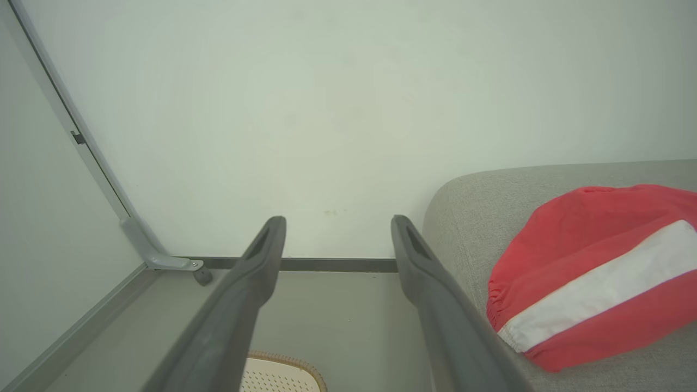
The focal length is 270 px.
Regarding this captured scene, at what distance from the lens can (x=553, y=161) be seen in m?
0.519

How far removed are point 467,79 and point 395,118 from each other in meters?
0.143

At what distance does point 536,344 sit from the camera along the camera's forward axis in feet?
0.649

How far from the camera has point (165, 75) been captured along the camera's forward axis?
56.6 cm

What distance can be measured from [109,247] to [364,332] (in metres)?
0.761

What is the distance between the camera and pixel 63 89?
62.1 centimetres

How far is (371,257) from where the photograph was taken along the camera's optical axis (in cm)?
75.0

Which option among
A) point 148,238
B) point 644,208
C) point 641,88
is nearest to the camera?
point 644,208

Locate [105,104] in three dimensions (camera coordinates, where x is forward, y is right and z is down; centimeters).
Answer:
(62.8, -60.4, -27.5)

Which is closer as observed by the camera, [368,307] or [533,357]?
[533,357]

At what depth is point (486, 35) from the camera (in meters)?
0.431

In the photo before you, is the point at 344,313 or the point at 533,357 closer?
the point at 533,357

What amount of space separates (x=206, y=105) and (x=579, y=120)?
0.751m

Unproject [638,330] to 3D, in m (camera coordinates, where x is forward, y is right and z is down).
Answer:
(0.158, 0.182, 0.072)

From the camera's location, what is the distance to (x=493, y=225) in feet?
1.152

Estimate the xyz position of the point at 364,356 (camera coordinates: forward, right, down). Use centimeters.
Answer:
(57.2, 3.1, 30.3)

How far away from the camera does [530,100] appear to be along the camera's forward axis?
1.540 ft

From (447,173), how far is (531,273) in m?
0.375

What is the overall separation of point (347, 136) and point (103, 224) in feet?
2.421

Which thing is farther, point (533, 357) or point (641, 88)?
point (641, 88)

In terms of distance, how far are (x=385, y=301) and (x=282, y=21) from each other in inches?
25.34

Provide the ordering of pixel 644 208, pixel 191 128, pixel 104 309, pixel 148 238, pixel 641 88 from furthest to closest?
1. pixel 148 238
2. pixel 104 309
3. pixel 191 128
4. pixel 641 88
5. pixel 644 208

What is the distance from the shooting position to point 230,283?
0.248 ft
